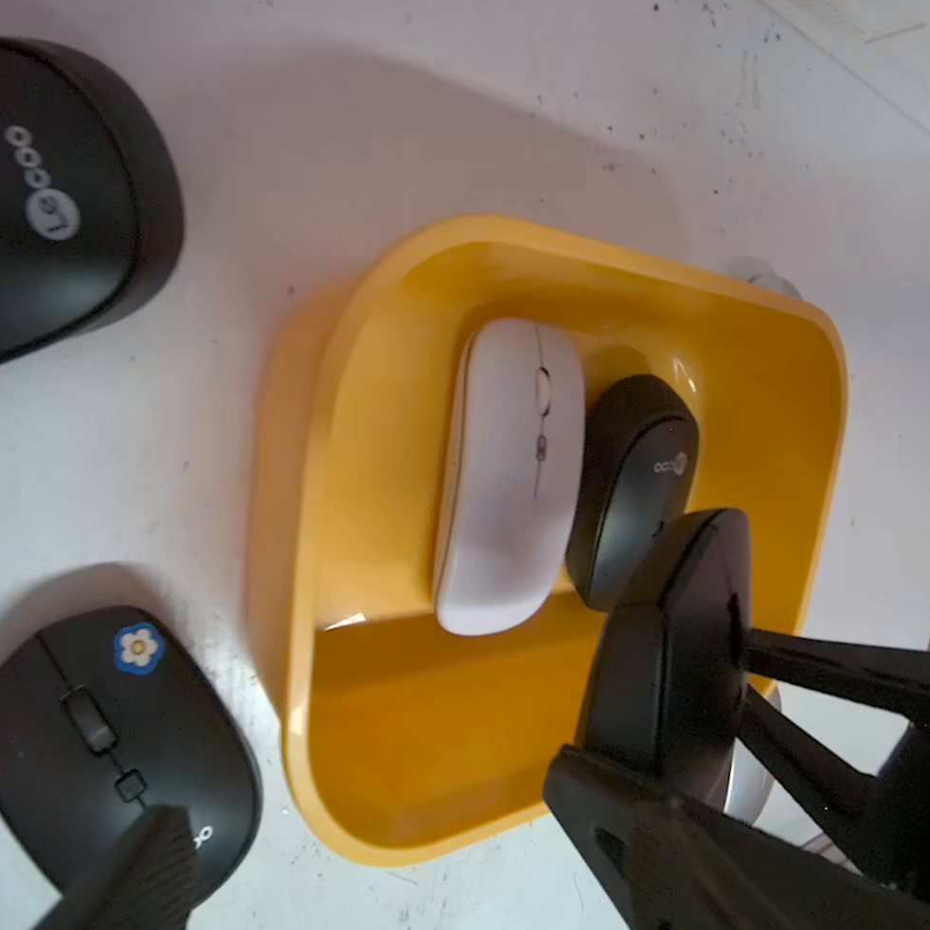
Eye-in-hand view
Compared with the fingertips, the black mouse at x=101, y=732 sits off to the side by 3.1 inches to the left.
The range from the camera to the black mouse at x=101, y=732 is 6.5 inches.
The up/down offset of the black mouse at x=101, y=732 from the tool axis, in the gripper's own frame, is 1.6 inches down.
